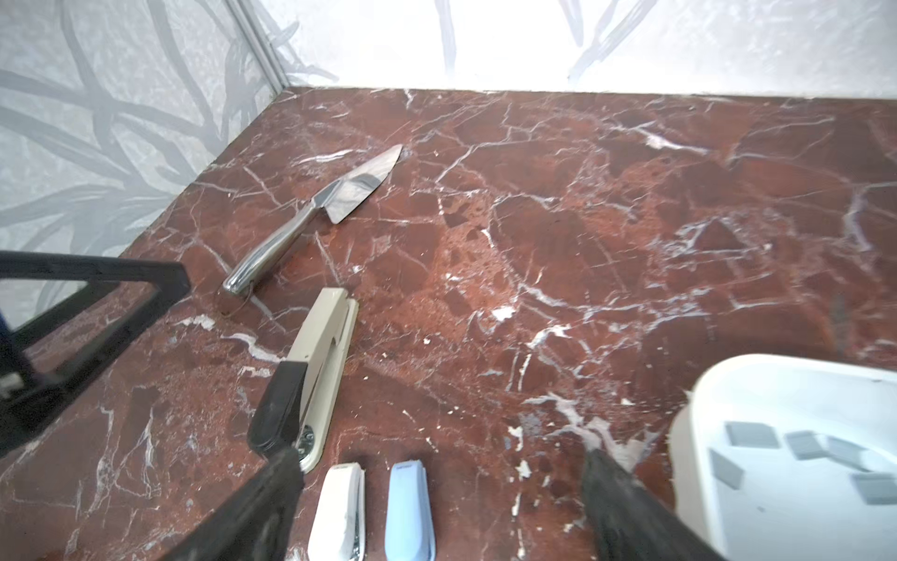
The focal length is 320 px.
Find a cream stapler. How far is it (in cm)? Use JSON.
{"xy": [291, 419], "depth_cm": 23.3}
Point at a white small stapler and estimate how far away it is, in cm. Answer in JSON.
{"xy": [338, 528], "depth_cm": 20.7}
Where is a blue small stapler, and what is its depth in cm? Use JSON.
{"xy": [409, 517], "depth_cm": 20.6}
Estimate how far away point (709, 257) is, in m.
0.30
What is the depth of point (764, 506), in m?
0.20
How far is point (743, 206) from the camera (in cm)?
32.2
